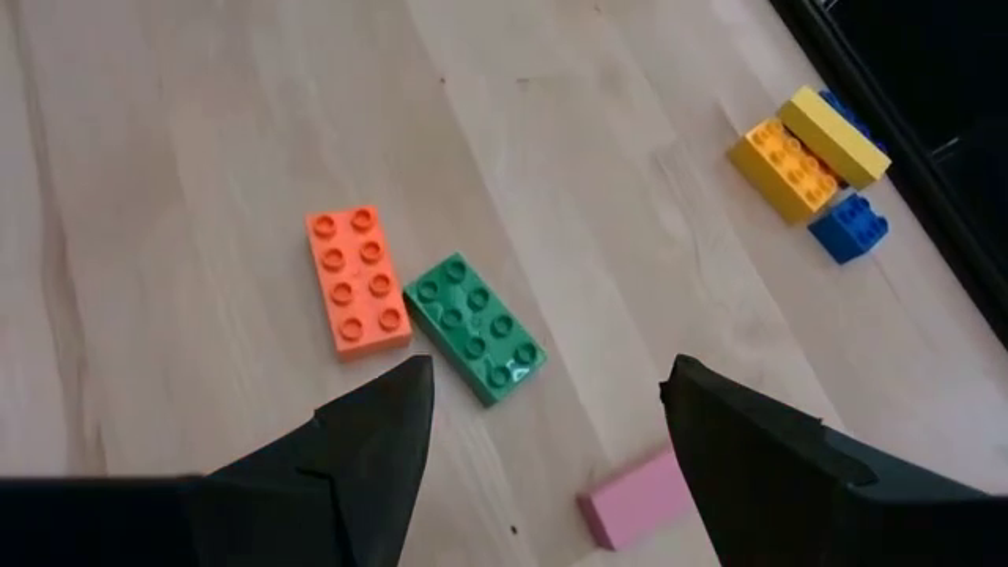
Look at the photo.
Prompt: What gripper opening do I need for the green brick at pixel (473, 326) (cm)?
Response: 3.4 cm.

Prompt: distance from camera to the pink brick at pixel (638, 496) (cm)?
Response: 21.9 cm.

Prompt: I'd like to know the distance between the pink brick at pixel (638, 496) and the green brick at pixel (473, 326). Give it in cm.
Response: 10.2 cm.

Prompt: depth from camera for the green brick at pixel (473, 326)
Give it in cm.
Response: 22.3 cm.

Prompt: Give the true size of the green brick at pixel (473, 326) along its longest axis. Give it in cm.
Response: 6.4 cm.

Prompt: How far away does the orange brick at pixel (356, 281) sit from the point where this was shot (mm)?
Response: 216 mm.

